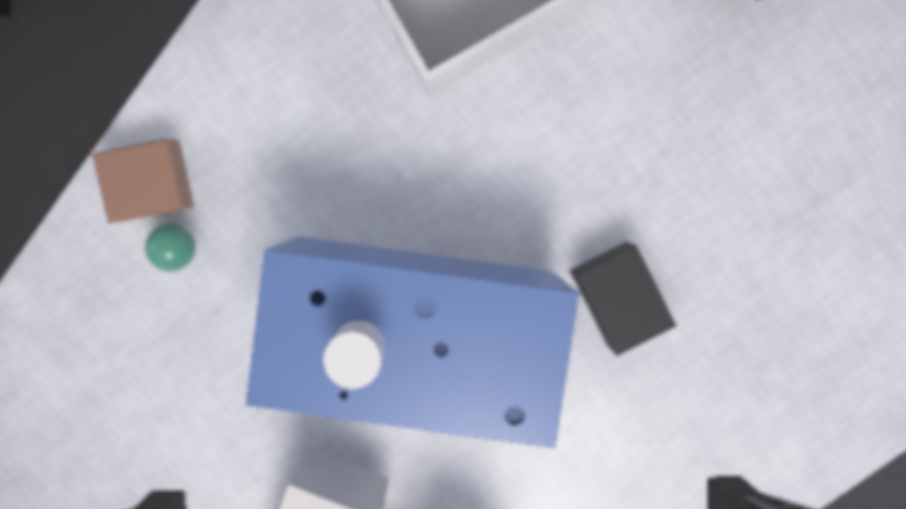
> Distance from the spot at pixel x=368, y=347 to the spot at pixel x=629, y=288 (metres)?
0.154 meters
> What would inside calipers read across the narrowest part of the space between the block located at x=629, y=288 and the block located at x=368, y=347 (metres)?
0.008 meters
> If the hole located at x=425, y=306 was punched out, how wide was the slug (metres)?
0.010 meters
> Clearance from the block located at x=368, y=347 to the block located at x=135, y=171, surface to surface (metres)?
0.060 meters
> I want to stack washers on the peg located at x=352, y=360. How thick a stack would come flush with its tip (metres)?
0.026 meters
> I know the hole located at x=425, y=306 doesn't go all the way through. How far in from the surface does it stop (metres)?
0.003 meters
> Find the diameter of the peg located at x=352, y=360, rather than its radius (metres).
0.024 meters
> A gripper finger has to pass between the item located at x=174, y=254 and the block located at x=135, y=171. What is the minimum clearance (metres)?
0.006 meters
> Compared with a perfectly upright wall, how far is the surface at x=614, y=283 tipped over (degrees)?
90°
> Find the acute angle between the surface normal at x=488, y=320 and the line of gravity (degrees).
0°
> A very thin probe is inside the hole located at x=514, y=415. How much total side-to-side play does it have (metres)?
0.010 meters
